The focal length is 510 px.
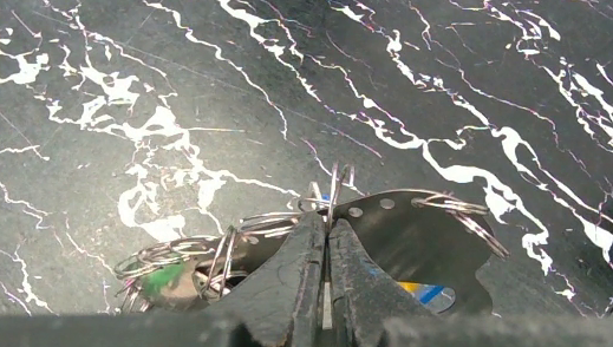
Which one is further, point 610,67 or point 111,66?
point 610,67

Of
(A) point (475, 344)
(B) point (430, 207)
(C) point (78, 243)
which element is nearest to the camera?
(A) point (475, 344)

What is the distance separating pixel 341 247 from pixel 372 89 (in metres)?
0.22

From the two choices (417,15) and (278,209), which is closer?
(278,209)

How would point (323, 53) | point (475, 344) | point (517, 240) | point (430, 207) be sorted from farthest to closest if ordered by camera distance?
point (323, 53) > point (517, 240) > point (430, 207) > point (475, 344)

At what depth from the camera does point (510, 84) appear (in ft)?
1.11

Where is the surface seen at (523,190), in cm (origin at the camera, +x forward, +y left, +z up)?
(29.5, -12.9, -1.0)

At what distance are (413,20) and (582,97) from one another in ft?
0.42

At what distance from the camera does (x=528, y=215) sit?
286mm

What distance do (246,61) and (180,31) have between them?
0.157 ft

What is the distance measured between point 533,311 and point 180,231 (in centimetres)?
18.4

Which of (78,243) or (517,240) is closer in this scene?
(78,243)

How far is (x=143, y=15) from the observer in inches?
12.96

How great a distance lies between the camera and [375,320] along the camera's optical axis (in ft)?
0.25

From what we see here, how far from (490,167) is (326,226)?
0.19 meters

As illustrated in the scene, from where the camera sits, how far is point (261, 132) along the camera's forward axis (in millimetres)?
294

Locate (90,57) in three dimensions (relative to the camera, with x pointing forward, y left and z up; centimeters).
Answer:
(30.7, 12.7, 6.9)

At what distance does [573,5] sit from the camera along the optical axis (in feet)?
1.29

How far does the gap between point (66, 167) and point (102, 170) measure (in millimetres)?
18

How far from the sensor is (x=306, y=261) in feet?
0.34

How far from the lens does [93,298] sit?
23.6cm

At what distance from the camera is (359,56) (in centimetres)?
33.4

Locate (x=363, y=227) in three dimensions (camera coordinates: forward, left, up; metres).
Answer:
(0.142, -0.016, -0.015)
